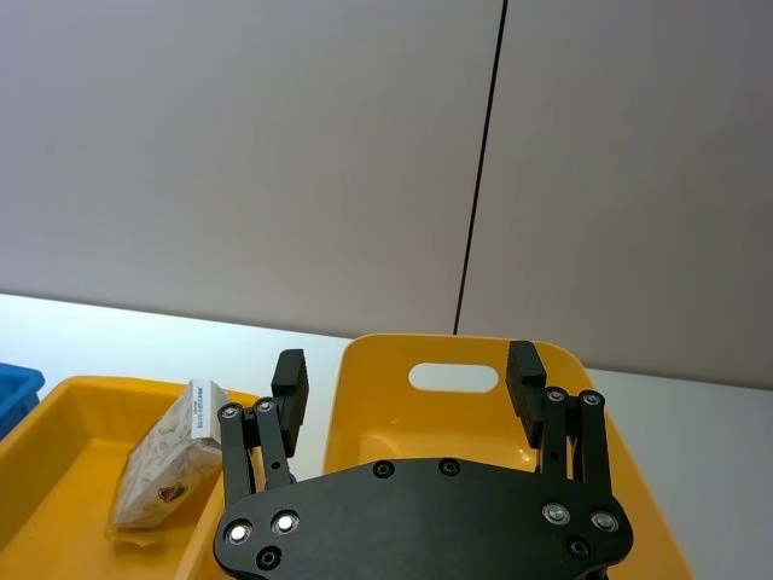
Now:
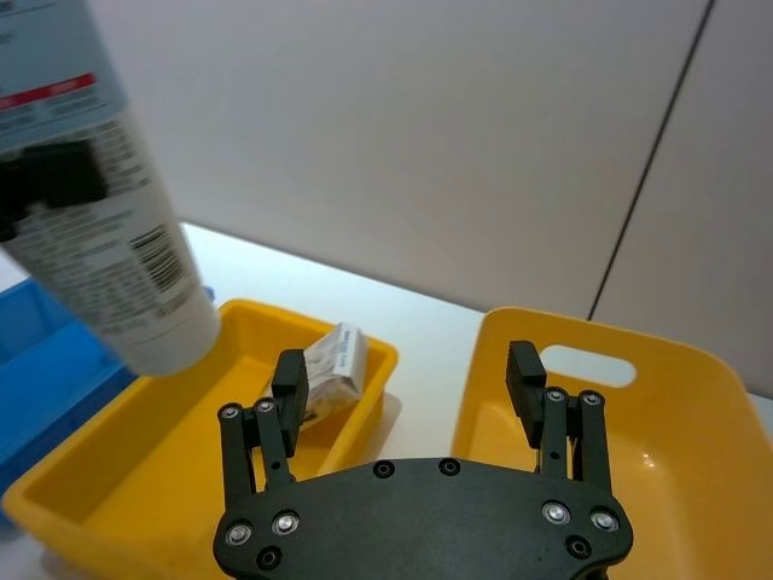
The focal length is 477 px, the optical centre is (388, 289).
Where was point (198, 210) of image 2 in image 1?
[23, 278]
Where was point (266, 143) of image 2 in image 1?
[93, 195]
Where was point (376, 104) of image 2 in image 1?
[208, 145]
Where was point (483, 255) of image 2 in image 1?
[345, 283]
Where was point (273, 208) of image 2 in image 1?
[114, 265]
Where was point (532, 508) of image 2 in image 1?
on the gripper
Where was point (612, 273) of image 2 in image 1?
[467, 283]
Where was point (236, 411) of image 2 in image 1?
on the gripper
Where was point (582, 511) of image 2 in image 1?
on the gripper
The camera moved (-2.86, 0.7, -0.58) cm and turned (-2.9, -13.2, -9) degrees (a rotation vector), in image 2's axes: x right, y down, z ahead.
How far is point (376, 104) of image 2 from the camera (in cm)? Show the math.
Same point in image 1: (208, 145)
Lens distortion: small
Corrected for the turn = (208, 145) rotated by (2.9, 13.2, 9) degrees = (348, 109)
Parallax in x = 348 − 376 = -28 px
Pixels from centre = 348 − 388 = -40 px
Depth = (focal length × move right − pixels from centre × move ahead) ÷ parallax = (477 × (-2.86) − (-40) × (-0.58)) ÷ (-28) = (-1364.22 − 23.2) ÷ (-28) = -1387.42 ÷ (-28) = 49.6 cm
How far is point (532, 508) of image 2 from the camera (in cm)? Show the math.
Same point in image 1: it moves with the camera, so can't triangulate
Depth ≈ 10.6 cm
